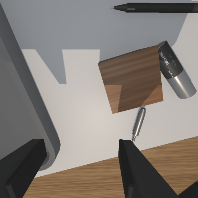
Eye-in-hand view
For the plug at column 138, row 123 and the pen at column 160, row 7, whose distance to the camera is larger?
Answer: The farther one is the plug.
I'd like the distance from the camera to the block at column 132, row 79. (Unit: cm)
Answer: 8.5 cm from the camera.
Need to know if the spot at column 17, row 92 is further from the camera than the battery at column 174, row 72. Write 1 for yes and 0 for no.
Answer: 1
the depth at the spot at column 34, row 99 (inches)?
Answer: I'd estimate 5.0 in.
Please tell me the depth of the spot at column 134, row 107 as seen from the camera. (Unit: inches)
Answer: That's 3.7 in.
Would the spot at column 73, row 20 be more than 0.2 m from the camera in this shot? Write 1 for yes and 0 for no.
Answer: 0
